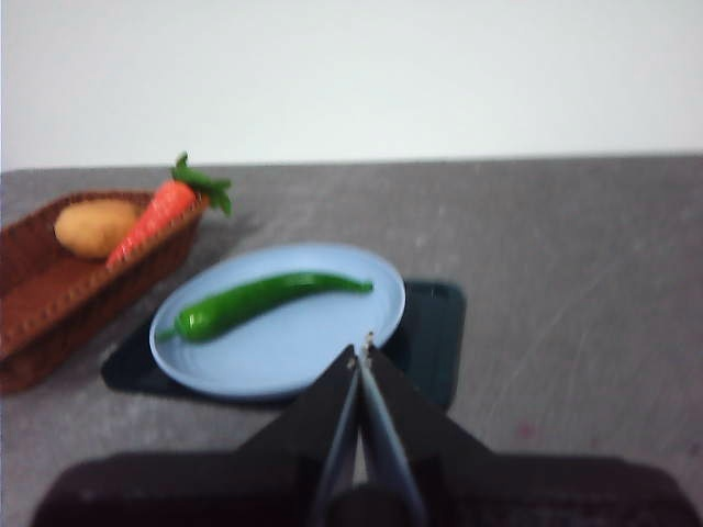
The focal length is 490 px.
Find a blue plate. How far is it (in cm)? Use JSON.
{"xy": [275, 354], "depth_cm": 37.8}
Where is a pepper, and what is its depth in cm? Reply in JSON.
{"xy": [203, 321], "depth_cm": 38.4}
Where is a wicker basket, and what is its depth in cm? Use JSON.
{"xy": [47, 290], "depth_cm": 49.0}
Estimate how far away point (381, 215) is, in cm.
59.6
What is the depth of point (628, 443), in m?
0.287
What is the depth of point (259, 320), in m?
0.418
